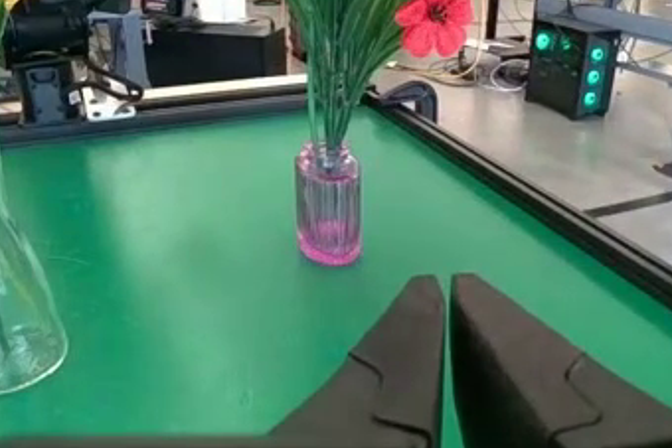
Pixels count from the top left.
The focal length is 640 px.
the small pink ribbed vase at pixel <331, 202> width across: 4.4 centimetres
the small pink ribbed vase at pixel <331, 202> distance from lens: 43.3 centimetres
